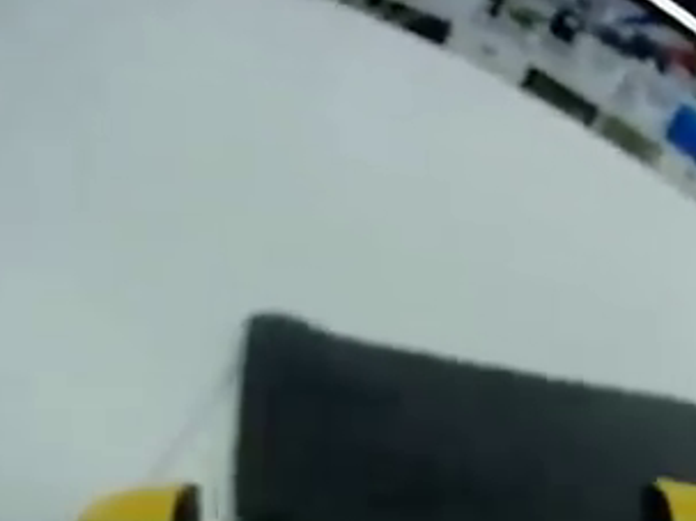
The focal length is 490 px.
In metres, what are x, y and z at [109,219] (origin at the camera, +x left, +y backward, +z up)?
(0.107, -0.200, 0.019)

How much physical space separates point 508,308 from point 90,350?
207 millimetres

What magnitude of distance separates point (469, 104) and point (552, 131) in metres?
0.190

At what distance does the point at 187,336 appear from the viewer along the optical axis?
0.168 meters

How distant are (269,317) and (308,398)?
39 millimetres

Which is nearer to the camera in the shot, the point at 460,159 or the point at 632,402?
the point at 632,402

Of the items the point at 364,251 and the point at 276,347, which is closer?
the point at 276,347

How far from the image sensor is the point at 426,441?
6.43 inches

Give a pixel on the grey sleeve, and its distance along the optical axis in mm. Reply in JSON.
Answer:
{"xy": [467, 457], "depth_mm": 163}

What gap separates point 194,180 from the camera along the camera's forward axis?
9.72 inches

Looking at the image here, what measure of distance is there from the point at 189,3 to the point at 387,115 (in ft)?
1.129

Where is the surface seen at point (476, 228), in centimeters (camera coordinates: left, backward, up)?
(-8.6, -32.0, 2.2)

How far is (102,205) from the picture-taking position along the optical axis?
20.5 cm

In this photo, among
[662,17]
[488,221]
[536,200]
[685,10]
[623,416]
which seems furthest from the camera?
[662,17]

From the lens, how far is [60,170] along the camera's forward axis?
0.212 m

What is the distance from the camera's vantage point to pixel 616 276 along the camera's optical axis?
0.354 metres

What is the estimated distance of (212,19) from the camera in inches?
20.44

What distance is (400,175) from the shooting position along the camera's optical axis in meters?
0.343
